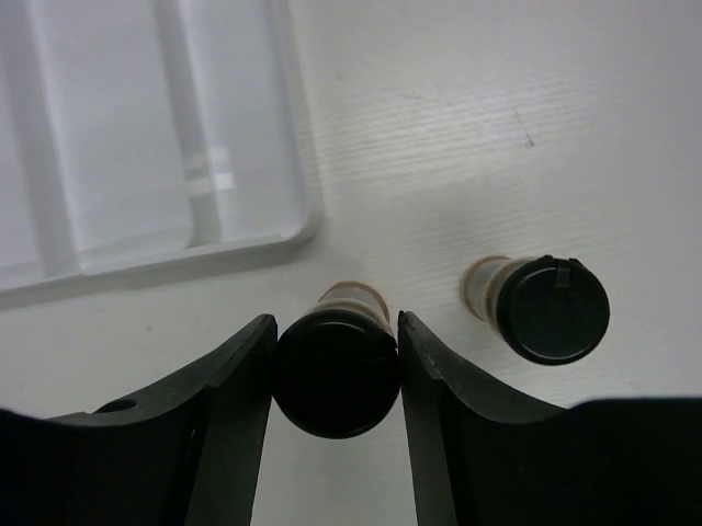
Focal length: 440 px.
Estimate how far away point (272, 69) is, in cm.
26.8
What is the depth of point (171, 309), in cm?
28.1
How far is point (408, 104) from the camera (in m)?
0.263
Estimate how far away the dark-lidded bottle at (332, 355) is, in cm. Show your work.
True span ≈ 3.6 cm
Endpoints: (298, 320), (388, 412)
Apparent span = √((388 - 298)² + (412 - 320)²) = 129 px
Depth = focal length × true span / apparent span = 440 × 3.6 / 129 = 12.3 cm
